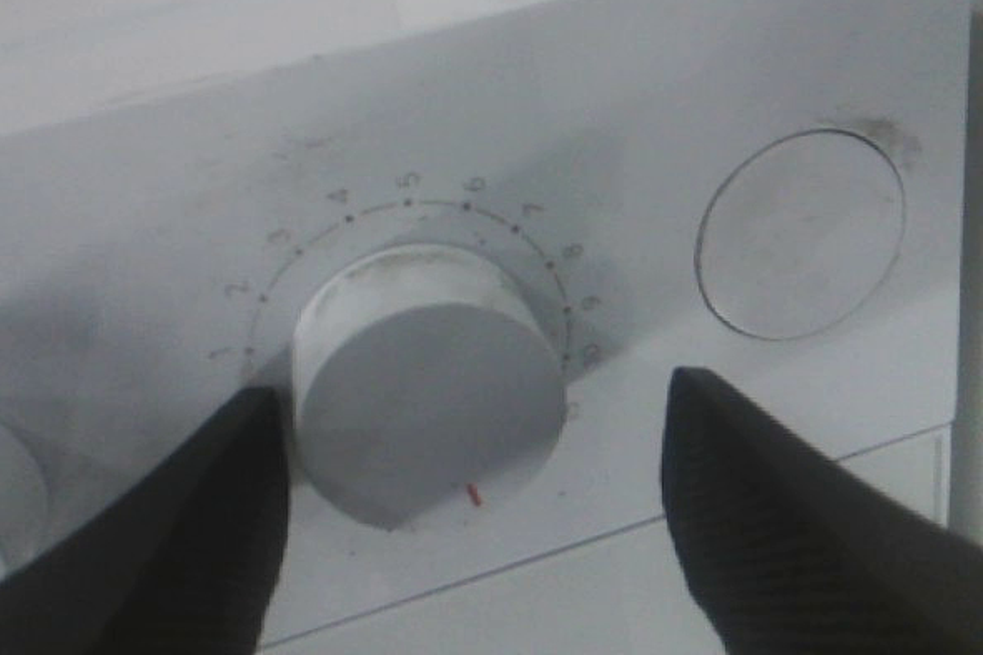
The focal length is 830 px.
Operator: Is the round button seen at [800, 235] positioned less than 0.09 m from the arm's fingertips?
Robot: Yes
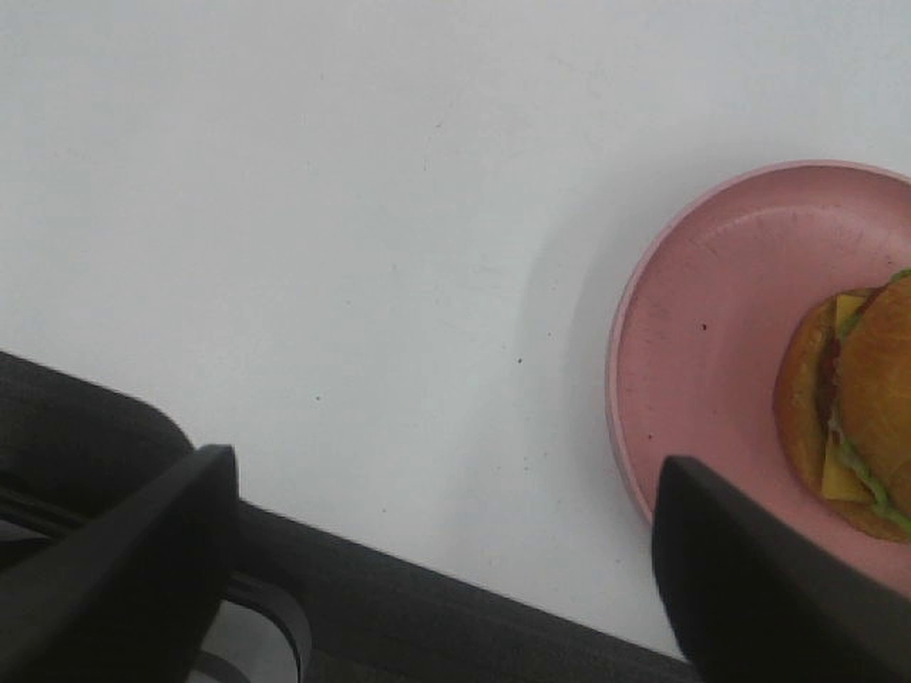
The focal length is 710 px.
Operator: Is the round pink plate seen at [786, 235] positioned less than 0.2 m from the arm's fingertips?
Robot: No
